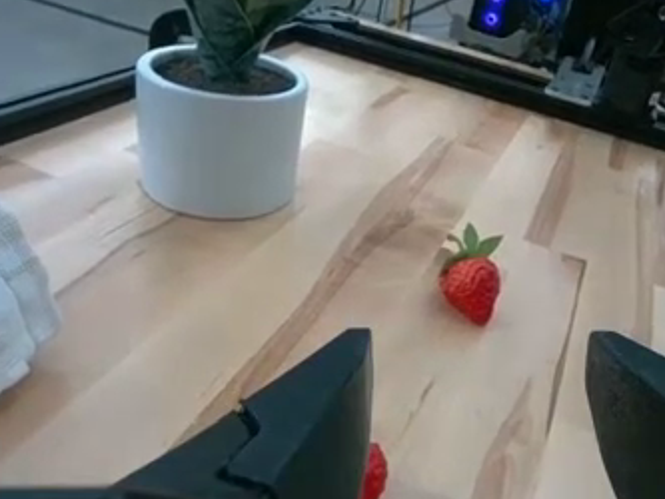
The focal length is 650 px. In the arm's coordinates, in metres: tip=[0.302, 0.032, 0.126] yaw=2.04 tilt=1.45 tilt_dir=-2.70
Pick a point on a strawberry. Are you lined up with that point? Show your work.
Strawberry: pixel (472, 280)
Going straight down, the gripper lands: below the image
Gap right in the image ≈ 0.043 m
Gap up in the image ≈ 0.237 m
Image right, in the arm's axes = (cos(yaw), sin(yaw)) = (cos(2.04), sin(2.04)) = (-0.452, 0.892)
Image up, in the arm's axes = (-sin(yaw), cos(yaw)) = (-0.892, -0.452)
Move = gap right × image right + gap up × image up = 0.043 × (-0.452, 0.892) + 0.237 × (-0.892, -0.452) = (-0.231, -0.069) m
Target = tip + move = (0.302, 0.032) + (-0.231, -0.069) = (0.071, -0.037) m
Distance to move = √((-0.231)² + (-0.069)²) = 0.241 m
Lined up (within 0.02 m)? 0.241 ≥ 0.02, so no
